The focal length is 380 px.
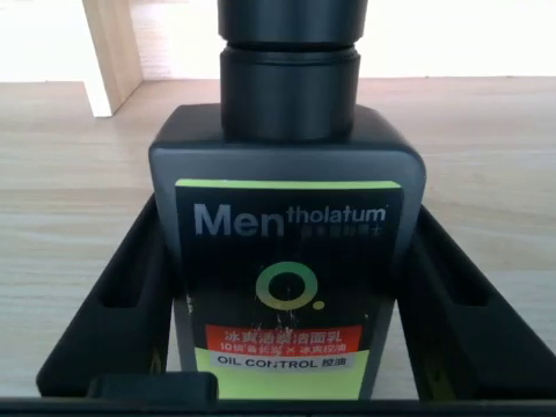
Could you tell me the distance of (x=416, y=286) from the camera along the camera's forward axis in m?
0.093

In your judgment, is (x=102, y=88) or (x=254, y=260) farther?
(x=102, y=88)

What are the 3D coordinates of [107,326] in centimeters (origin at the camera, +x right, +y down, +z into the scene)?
(-3.3, 2.3, 7.2)

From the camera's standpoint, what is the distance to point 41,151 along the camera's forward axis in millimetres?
285

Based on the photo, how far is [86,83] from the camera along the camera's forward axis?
0.338 meters

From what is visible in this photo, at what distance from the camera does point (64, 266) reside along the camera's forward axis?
0.605ft

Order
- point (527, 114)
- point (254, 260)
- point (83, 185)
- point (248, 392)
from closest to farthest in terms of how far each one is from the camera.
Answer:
1. point (254, 260)
2. point (248, 392)
3. point (83, 185)
4. point (527, 114)

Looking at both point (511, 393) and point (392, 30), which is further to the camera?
point (392, 30)

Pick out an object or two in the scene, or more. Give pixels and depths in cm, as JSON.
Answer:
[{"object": "bottle", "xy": [289, 232], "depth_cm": 8.6}]

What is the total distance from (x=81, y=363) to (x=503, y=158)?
10.98 inches

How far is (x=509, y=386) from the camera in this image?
2.57 inches

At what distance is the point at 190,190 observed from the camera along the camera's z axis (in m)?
0.081

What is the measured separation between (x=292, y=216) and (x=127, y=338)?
0.136 feet

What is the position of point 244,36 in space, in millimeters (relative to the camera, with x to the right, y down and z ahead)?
(-7, -35, 76)

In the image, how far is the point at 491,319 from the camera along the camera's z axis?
3.06 inches

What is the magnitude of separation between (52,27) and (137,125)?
0.166 m

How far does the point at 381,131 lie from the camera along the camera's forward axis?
3.49 inches

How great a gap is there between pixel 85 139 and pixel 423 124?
0.273m
